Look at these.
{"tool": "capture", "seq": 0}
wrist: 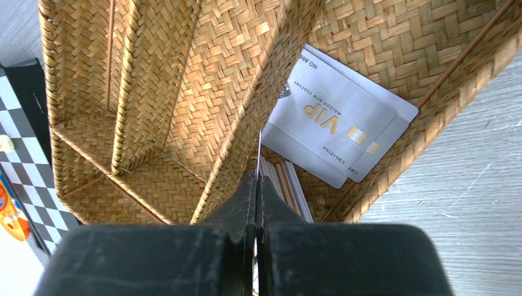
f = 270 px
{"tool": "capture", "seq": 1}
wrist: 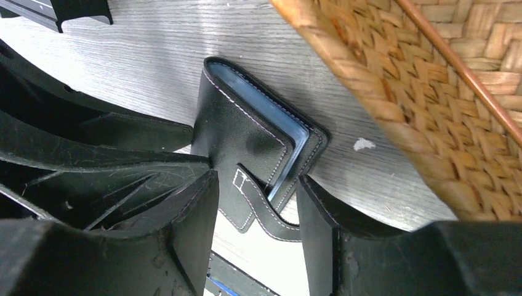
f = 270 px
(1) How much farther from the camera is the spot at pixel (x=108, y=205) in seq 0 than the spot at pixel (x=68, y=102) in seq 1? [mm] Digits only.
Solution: 171
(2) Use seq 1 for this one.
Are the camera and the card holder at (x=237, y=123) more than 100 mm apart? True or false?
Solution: True
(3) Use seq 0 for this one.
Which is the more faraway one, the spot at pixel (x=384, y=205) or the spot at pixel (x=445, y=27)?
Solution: spot at pixel (x=384, y=205)
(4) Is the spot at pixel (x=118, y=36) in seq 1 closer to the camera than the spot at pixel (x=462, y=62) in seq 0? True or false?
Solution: False
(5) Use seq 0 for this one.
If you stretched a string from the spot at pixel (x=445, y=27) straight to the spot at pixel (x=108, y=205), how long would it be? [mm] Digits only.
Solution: 356
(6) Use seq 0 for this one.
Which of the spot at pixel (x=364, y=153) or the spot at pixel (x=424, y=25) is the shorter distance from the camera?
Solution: spot at pixel (x=424, y=25)
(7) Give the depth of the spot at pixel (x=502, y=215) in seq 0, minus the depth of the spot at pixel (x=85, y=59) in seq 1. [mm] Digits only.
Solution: -102
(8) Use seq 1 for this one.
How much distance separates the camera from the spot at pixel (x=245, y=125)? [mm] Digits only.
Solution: 149
